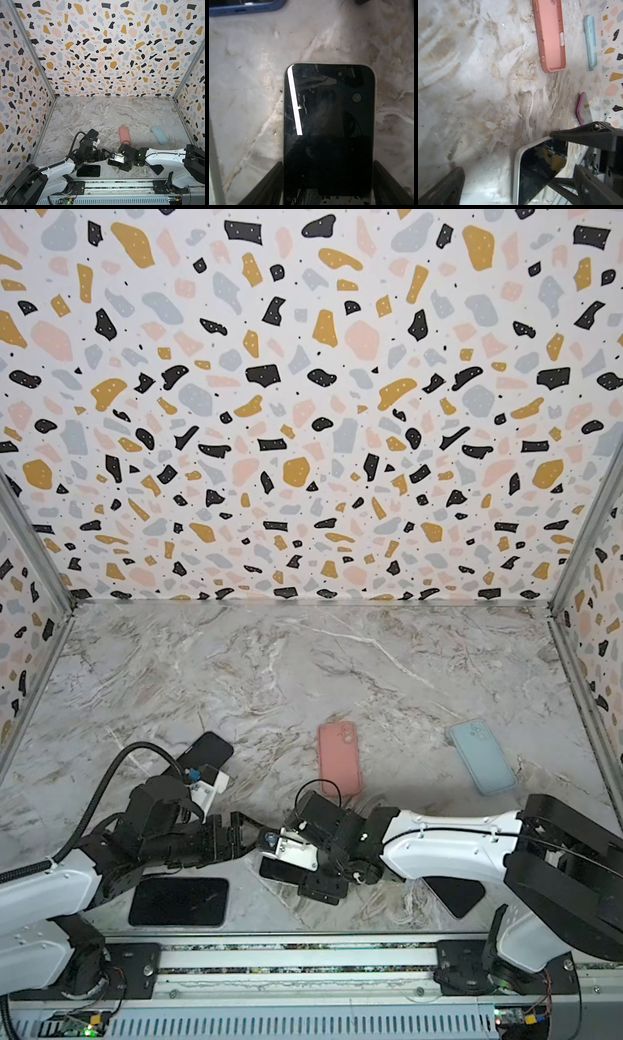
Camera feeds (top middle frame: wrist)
(1) In three-dimensional space, how far apart are the phone near column 328, row 124 and pixel column 254, row 183?
(a) 0.036 m (b) 0.016 m (c) 0.079 m
Solution: (c)
(2) Tell me how far into the scene the phone near column 328, row 124 sits, measured from the camera.
(a) 0.022 m (b) 0.044 m (c) 0.087 m (d) 0.011 m
Solution: (c)
(3) How far is pixel column 254, row 183 from me, looking through this camera?
(a) 0.200 m (b) 0.105 m
Solution: (b)
(4) Tell me how far into the scene pixel column 242, row 16 sits, measured from the camera.
(a) 0.102 m (b) 0.180 m
Solution: (a)
(5) How far is pixel column 230, row 104 from where the picture was taken?
(a) 0.186 m (b) 0.333 m (c) 0.595 m (d) 0.104 m
Solution: (d)
(6) How far off is pixel column 344, row 108 from whoever took this picture?
(a) 0.357 m (b) 0.137 m (c) 0.221 m (d) 0.085 m
Solution: (d)
(7) Pixel column 340, row 178 — depth?
(a) 0.045 m (b) 0.123 m (c) 0.063 m (d) 0.088 m
Solution: (d)
